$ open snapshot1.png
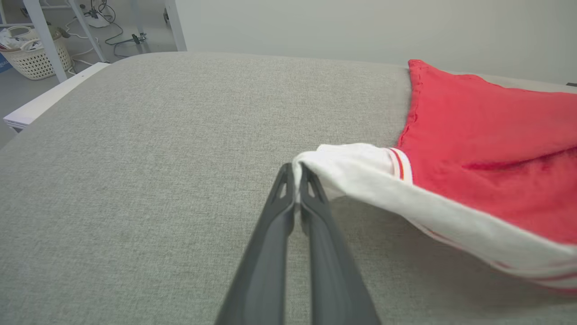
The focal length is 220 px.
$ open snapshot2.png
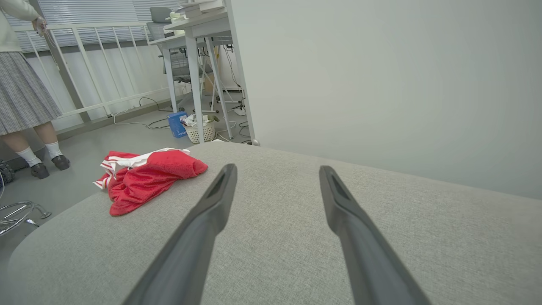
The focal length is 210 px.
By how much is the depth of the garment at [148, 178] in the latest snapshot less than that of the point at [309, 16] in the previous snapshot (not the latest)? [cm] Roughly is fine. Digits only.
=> 16
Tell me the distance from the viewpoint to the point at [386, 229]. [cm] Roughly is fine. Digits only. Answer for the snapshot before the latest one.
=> 17
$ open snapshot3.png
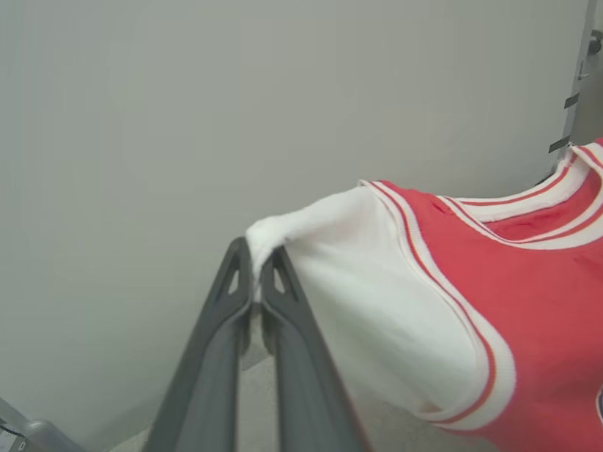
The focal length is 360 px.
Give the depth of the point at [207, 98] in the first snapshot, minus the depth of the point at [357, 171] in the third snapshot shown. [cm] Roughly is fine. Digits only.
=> -33
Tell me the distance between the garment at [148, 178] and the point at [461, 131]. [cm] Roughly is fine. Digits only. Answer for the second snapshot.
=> 66
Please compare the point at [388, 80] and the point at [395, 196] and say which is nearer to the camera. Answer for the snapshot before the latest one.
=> point at [395, 196]
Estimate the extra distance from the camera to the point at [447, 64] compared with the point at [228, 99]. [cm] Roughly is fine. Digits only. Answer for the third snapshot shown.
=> 14
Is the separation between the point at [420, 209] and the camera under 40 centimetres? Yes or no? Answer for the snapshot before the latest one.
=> yes
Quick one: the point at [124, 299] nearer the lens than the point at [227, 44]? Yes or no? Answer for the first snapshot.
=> yes
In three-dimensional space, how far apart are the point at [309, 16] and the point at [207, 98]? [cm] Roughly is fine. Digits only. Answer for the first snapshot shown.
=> 42
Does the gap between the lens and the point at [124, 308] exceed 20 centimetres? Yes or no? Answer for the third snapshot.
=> yes
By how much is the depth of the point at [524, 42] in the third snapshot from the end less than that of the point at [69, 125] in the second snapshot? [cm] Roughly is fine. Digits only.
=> 179
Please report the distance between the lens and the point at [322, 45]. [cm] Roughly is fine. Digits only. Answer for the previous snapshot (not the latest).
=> 56
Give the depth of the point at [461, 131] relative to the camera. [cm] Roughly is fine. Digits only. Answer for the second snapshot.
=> 45
